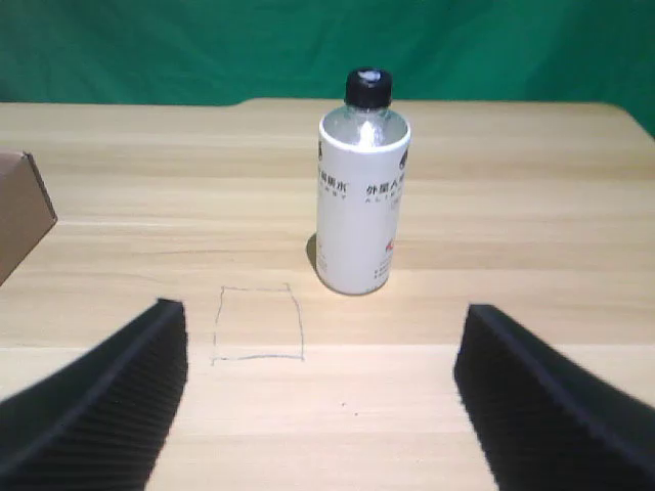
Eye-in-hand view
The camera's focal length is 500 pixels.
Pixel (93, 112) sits 665 millimetres from the camera.
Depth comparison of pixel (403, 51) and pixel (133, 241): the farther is pixel (403, 51).
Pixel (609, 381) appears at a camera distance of 375 millimetres.
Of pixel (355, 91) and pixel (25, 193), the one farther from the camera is pixel (25, 193).
